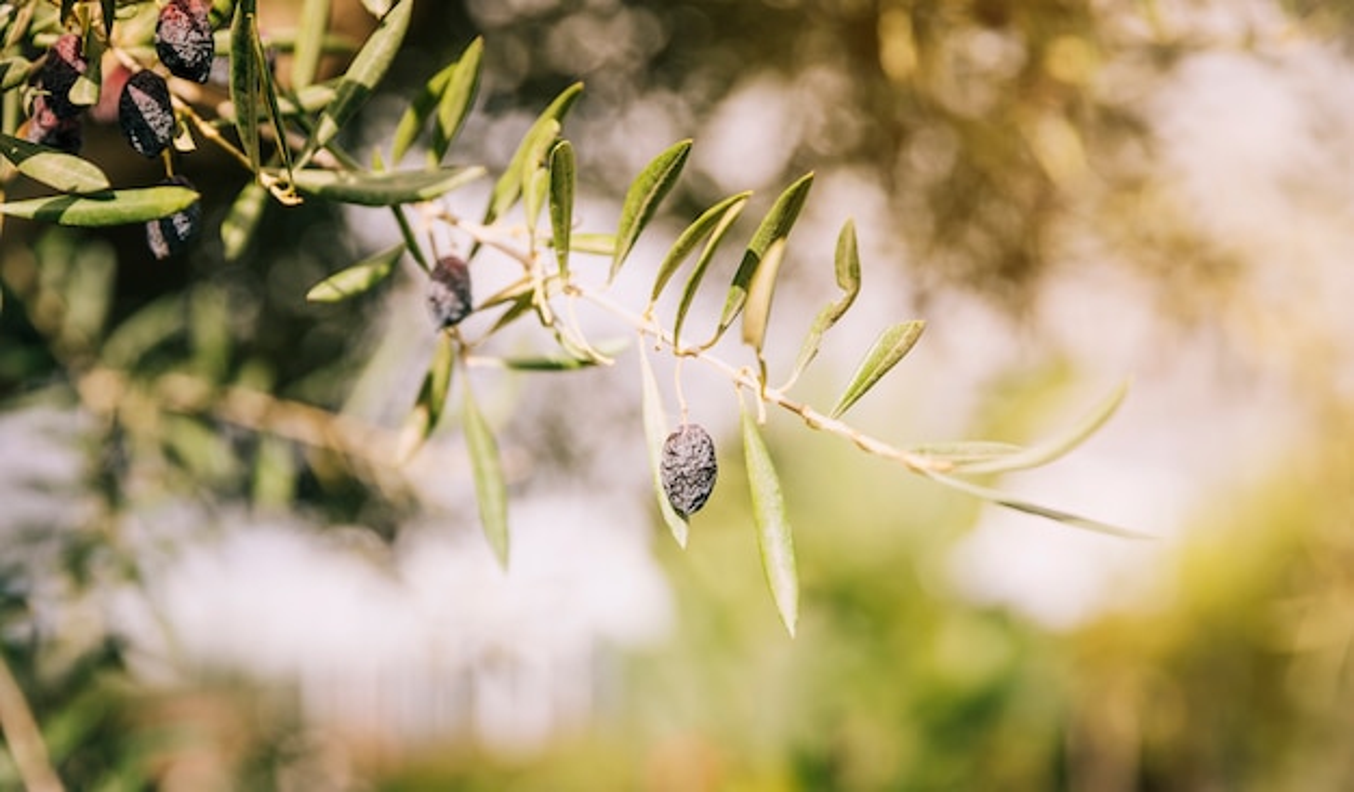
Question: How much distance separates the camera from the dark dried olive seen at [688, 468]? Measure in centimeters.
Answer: 39.1 centimeters

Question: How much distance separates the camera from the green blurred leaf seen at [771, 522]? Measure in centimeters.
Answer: 39.7 centimeters

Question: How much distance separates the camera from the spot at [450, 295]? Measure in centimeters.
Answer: 45.1 centimeters

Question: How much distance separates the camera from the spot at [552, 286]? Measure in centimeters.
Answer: 43.9 centimeters

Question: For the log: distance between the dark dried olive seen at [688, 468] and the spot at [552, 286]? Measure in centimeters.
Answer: 7.0 centimeters

